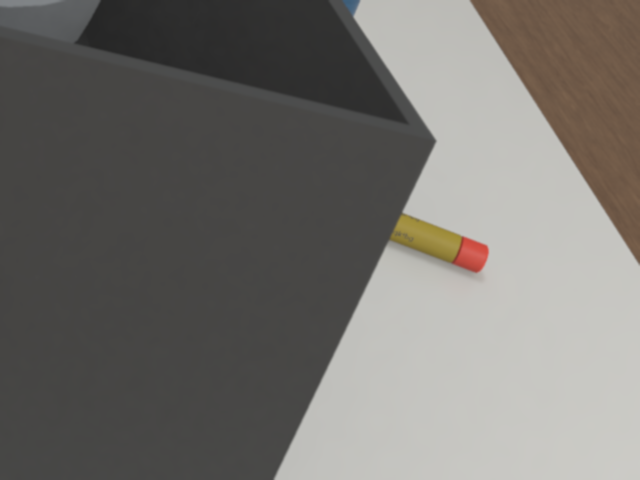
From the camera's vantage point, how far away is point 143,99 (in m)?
0.256

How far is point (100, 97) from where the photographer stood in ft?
0.830

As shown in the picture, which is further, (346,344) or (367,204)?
(346,344)

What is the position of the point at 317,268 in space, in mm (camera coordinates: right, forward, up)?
(-1, 290, -6)

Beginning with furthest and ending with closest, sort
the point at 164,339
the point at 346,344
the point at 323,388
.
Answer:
the point at 346,344, the point at 323,388, the point at 164,339

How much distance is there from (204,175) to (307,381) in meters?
0.064

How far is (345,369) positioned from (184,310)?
5.57 inches

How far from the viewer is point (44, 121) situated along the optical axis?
0.829 ft

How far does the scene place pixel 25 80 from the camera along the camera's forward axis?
247 millimetres

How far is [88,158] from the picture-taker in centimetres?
26.0

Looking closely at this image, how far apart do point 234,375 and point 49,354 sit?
0.043 m

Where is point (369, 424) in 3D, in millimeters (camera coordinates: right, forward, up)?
(15, 400, -56)

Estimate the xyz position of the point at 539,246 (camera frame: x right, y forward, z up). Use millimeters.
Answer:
(93, 560, -3)

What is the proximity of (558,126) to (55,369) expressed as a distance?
2649 millimetres

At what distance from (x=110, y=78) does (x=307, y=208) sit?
53 mm

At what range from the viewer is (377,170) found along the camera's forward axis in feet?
0.918

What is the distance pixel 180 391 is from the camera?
11.79 inches

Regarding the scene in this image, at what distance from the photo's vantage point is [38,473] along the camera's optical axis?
30.2cm

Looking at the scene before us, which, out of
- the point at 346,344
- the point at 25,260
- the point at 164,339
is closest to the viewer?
the point at 25,260

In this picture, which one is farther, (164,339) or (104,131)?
(164,339)

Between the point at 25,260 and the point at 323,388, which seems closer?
the point at 25,260

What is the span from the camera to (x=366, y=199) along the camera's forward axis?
11.15 inches

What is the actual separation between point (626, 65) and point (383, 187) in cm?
333.4
